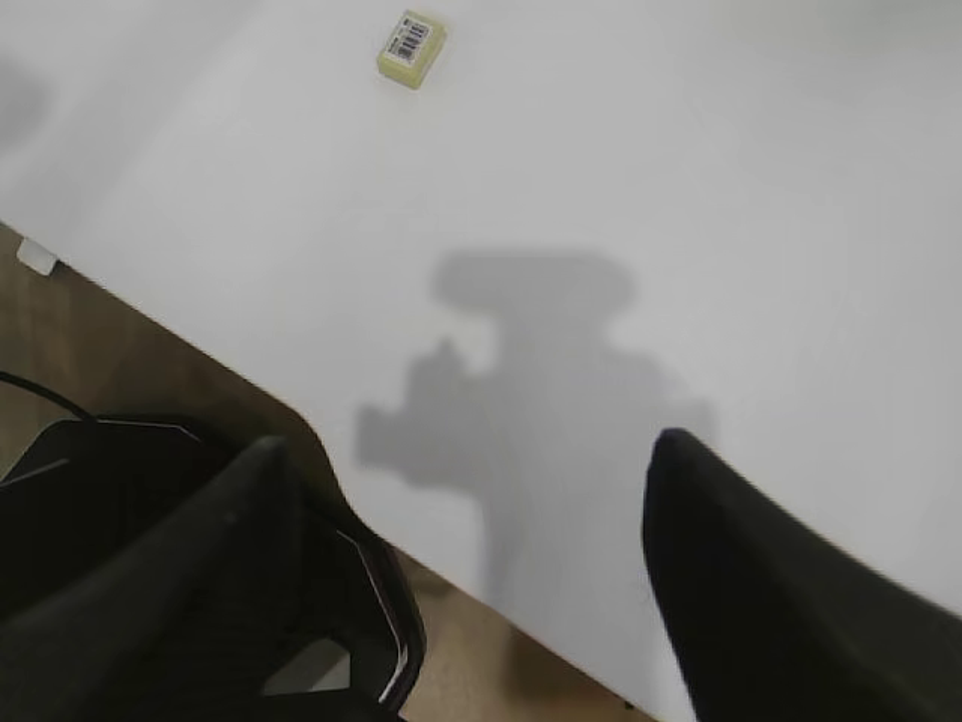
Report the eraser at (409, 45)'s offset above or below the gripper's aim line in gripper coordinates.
Up by 52 millimetres.

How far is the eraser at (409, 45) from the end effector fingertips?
~281 millimetres.

